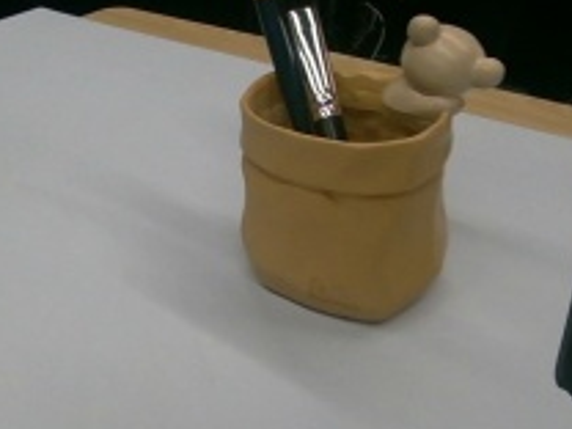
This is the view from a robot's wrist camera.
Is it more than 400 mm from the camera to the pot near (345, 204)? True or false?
false

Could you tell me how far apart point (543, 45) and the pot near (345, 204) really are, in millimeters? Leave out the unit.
1582

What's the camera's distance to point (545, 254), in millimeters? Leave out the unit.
280

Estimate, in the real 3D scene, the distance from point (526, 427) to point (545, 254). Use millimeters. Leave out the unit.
101

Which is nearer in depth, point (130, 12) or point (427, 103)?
point (427, 103)

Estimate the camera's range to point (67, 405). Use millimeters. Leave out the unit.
200

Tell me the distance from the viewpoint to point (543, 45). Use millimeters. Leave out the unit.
1605

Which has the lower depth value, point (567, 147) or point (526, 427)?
point (526, 427)

